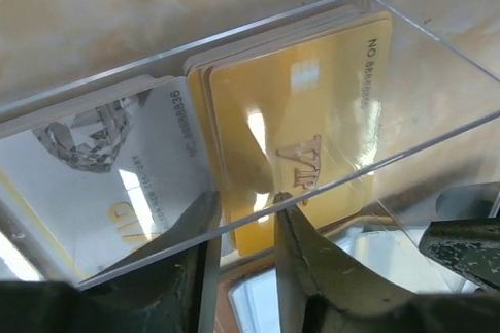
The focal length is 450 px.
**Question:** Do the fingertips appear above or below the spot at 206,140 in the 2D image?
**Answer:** Below

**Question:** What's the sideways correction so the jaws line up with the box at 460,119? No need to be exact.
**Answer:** 10 centimetres to the right

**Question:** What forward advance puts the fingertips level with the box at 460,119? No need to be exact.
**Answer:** Approx. 6 centimetres

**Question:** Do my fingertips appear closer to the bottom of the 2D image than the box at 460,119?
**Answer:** Yes

